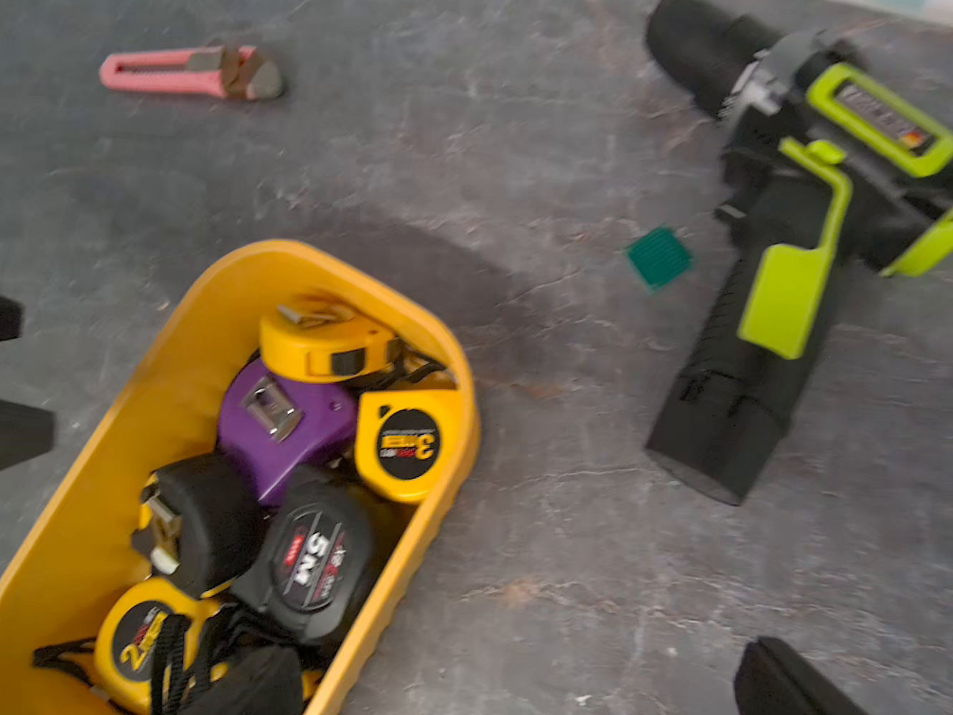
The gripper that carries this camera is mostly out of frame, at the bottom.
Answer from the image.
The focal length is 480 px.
how to center the jaws on the tape measure at [324, 343]? left or right, up or down, how much
A) left by 9.9 cm / up by 0.8 cm
B) right by 9.9 cm / up by 0.8 cm
-> A
From the tips of the fingers, how far forward along the approach axis is the tape measure at [324, 343]?
A) 32.3 cm
B) 16.8 cm
-> B
